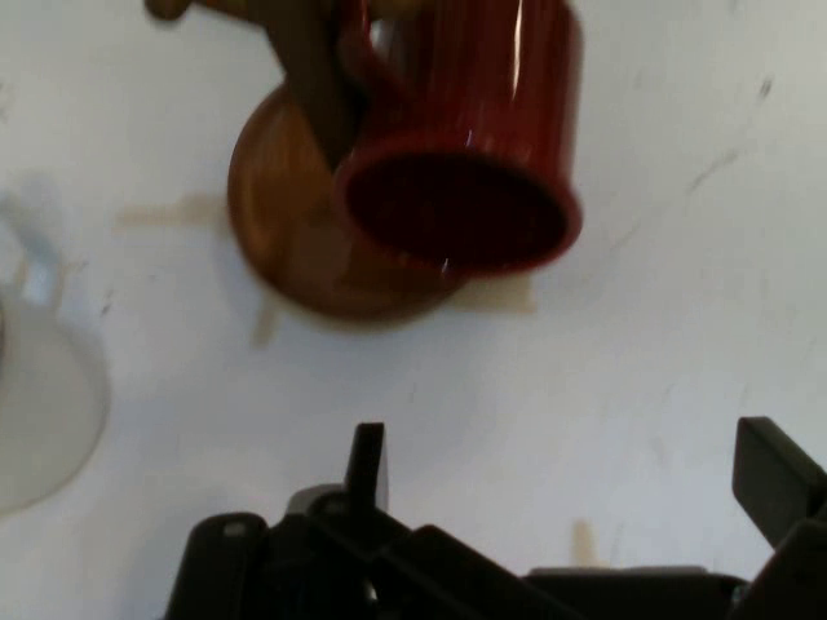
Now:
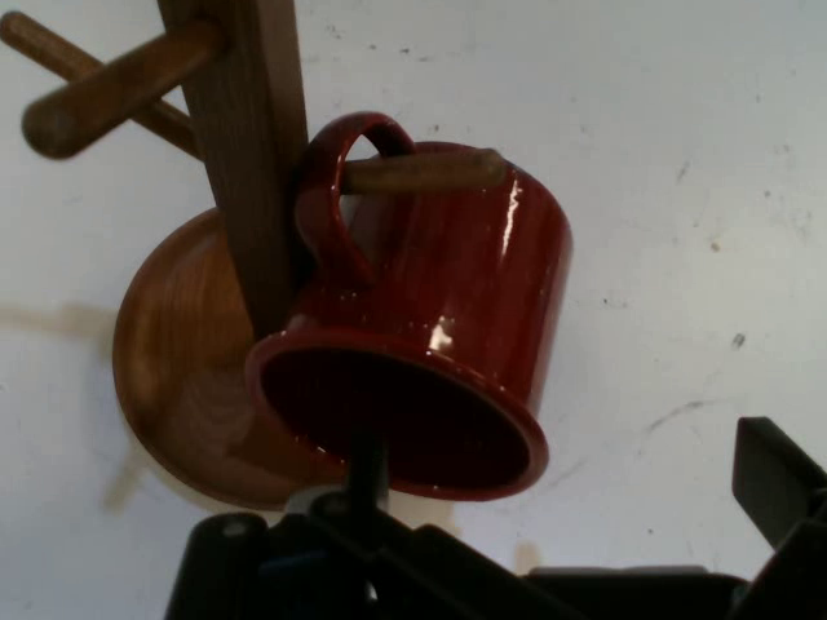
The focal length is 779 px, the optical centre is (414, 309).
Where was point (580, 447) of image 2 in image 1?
[632, 216]
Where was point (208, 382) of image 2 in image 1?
[309, 231]
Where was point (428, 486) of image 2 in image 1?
[497, 265]
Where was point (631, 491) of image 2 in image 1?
[682, 242]
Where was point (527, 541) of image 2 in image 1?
[598, 301]
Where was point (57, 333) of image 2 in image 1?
[183, 223]
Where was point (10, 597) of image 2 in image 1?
[207, 422]
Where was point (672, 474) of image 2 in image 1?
[718, 220]
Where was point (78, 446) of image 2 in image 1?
[224, 305]
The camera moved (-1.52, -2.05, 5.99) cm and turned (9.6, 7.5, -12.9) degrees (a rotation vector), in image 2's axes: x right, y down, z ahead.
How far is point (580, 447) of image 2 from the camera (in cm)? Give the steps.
In image 1: (632, 216)
Lens distortion: small
Corrected for the turn = (632, 216) rotated by (-9.6, -7.5, 12.9) degrees = (526, 385)
Parallax in y = 385 - 447 = -62 px
Pixels from centre = 385 - 309 = 76 px
Depth = (focal length · move down - pixels from centre · move ahead) / parallax = (779 · (-2.05) - 76 · 5.99) / (-62) = (-1596.95 - 455.24) / (-62) = -2052.19 / (-62) = 33.1 cm
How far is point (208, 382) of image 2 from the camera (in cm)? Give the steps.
In image 1: (309, 231)
Lens distortion: small
Corrected for the turn = (309, 231) rotated by (-9.6, -7.5, 12.9) degrees = (210, 327)
Parallax in y = 327 - 382 = -55 px
Pixels from centre = 327 - 309 = 18 px
Depth = (focal length · move down - pixels from centre · move ahead) / parallax = (779 · (-2.05) - 18 · 5.99) / (-55) = (-1596.95 - 107.82) / (-55) = -1704.77 / (-55) = 31.0 cm
